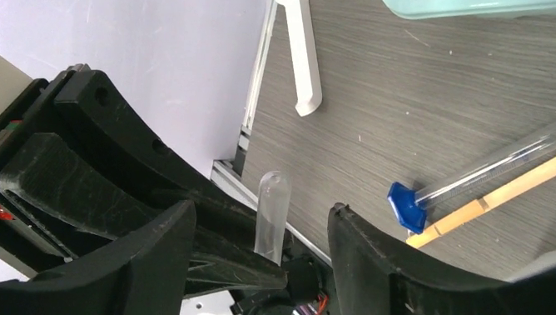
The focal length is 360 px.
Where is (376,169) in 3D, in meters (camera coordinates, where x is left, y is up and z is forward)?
(-0.117, -0.015, 0.433)

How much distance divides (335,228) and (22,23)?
0.505m

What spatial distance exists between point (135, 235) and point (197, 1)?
1.785 feet

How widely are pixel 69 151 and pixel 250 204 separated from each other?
51.9 centimetres

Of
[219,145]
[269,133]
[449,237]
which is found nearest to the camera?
[449,237]

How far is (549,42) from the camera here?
30.0 cm

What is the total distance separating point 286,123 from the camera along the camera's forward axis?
55.2 cm

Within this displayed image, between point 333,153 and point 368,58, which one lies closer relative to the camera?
point 368,58

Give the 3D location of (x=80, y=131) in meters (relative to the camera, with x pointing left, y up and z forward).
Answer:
(0.078, 0.010, 0.138)

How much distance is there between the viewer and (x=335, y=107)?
1.563 ft

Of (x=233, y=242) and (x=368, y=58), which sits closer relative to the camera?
(x=233, y=242)

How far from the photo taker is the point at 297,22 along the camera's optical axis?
0.496 metres

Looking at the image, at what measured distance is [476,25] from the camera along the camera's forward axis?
1.120 feet

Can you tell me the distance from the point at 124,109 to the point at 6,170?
5.0 cm

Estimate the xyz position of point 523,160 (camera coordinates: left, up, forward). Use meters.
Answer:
(-0.210, -0.003, 0.313)

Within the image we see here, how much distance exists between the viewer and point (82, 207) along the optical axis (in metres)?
0.122

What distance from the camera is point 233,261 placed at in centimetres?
15.5

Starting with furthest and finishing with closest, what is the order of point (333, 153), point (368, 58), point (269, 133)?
point (269, 133), point (333, 153), point (368, 58)

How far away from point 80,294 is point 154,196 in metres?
0.103

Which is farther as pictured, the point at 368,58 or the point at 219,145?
the point at 219,145

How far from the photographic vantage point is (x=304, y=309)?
0.518m

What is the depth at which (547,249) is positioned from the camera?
305 millimetres

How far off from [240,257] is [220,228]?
0.059 ft
